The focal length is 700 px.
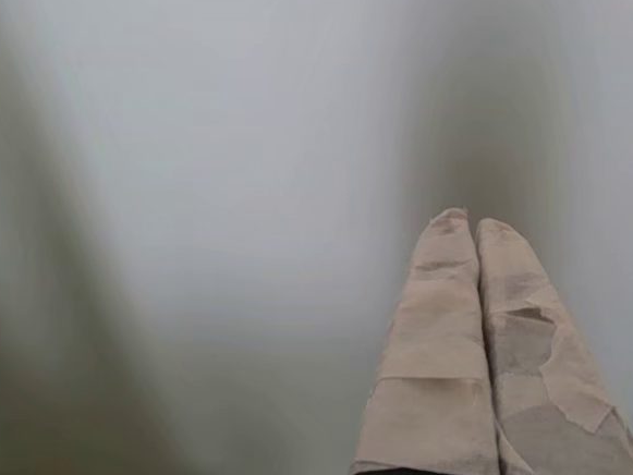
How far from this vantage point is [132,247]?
1.956 ft

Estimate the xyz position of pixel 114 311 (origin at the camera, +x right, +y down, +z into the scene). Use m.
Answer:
(-0.174, 0.066, 0.641)

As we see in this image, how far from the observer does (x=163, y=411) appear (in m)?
0.71

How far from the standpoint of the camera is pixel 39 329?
66.9cm

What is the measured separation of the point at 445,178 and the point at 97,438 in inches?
18.89

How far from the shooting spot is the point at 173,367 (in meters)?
0.67

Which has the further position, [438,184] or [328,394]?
[328,394]

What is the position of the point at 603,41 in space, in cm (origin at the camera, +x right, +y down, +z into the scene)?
(18.4, -12.5, 43.5)

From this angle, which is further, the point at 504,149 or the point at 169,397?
the point at 169,397

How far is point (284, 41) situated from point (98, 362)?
372mm

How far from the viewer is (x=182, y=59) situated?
494 mm

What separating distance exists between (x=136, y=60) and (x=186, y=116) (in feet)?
0.16

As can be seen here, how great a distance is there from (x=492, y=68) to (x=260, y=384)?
0.37 meters

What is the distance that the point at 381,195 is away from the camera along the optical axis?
0.53 m

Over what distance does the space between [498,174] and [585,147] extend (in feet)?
0.21

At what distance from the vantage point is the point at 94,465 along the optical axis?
0.79m

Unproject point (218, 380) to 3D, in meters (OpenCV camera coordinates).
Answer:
(-0.090, 0.136, 0.675)

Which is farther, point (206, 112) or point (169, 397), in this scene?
point (169, 397)

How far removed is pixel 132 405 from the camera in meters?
0.72

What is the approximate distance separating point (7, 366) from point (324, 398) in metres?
0.31

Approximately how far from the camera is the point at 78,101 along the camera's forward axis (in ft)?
1.73
